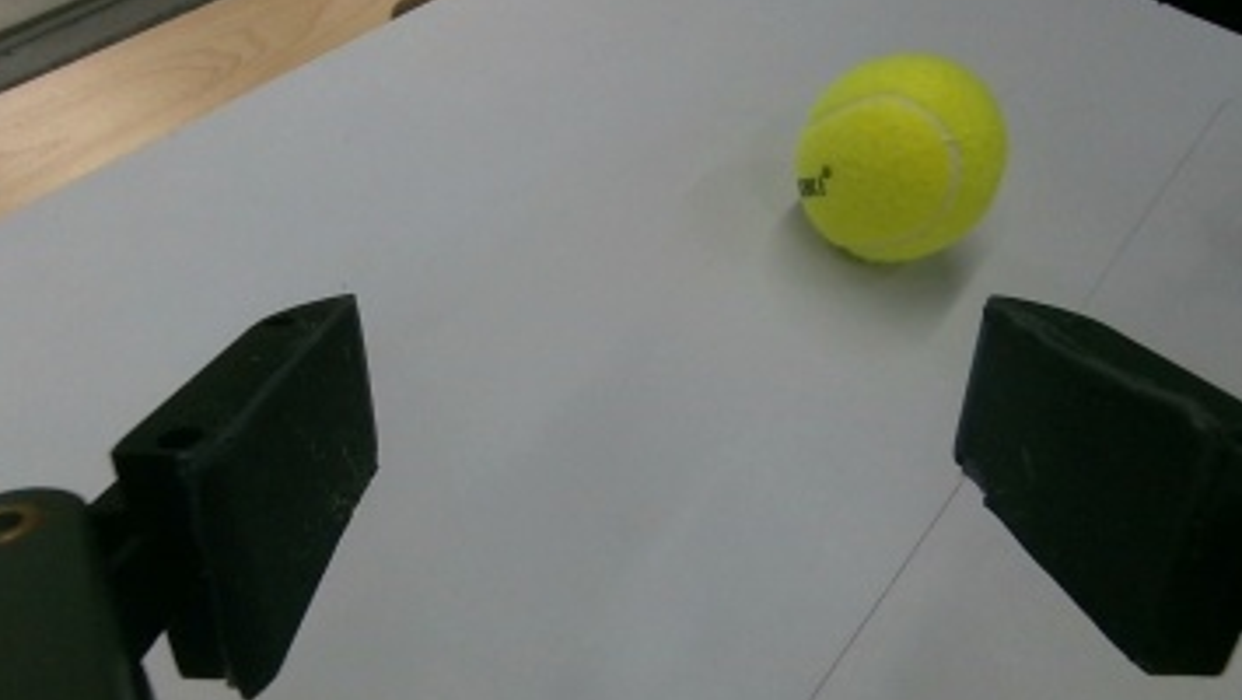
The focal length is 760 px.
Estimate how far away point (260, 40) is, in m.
0.36
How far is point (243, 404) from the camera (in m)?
0.08
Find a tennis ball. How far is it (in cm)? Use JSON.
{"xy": [904, 148], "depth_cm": 22.6}
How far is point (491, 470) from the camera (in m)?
0.22
